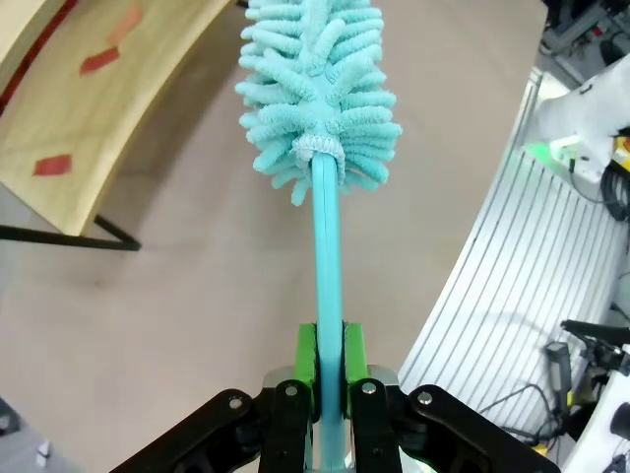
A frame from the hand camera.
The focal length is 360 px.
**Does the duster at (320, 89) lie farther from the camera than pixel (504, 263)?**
no

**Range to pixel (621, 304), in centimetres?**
It's roughly 63.3 centimetres from the lens.

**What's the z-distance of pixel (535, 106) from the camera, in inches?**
It's 25.8 inches away.

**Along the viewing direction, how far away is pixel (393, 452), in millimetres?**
Approximately 80 millimetres.

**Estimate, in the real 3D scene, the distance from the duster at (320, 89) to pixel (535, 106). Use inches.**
Around 29.7 inches, point to point.

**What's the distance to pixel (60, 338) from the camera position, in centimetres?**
Maybe 42.5 centimetres.

